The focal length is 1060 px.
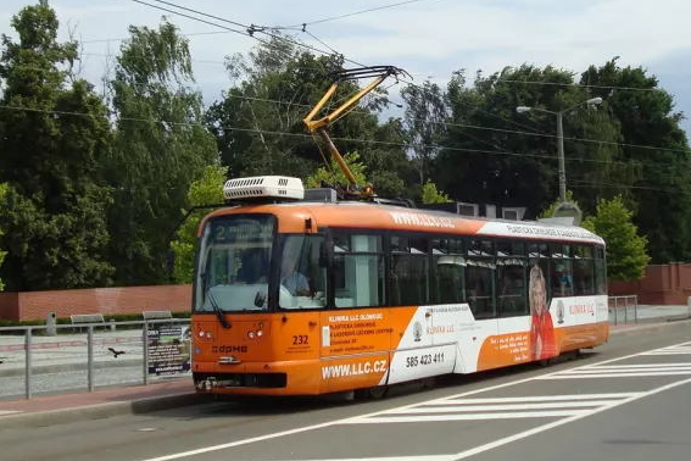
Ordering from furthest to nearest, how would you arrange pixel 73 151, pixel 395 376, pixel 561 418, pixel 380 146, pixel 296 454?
pixel 380 146 > pixel 73 151 > pixel 395 376 > pixel 561 418 > pixel 296 454

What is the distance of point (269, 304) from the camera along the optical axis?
15302 mm

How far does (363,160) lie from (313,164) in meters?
3.21

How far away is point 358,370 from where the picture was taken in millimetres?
16349

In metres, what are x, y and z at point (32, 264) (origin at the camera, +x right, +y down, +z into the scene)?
(-15.61, 1.66, 53.91)

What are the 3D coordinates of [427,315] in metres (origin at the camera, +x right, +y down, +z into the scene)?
(1.39, 1.44, 18.02)

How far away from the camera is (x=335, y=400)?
56.6 ft

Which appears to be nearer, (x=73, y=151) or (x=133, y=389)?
(x=133, y=389)

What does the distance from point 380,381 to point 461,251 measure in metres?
3.55

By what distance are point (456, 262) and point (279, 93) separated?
4614cm

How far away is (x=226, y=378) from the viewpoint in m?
15.7

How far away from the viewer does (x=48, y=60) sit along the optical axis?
54.8 meters

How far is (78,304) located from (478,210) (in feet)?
109

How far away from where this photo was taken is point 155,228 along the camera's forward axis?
60.9 meters

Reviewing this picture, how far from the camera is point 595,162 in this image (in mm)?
72599

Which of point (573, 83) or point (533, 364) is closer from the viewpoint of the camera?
point (533, 364)

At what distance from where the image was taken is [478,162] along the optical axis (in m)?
75.7

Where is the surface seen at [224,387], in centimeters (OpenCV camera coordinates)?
(-176, 229, 1569)

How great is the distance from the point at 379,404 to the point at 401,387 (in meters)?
2.08

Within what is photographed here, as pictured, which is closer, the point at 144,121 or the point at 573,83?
the point at 144,121

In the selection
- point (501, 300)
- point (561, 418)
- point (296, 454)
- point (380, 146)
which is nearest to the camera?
point (296, 454)

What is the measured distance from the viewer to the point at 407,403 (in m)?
16.7

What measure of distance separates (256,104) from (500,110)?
19.3 meters
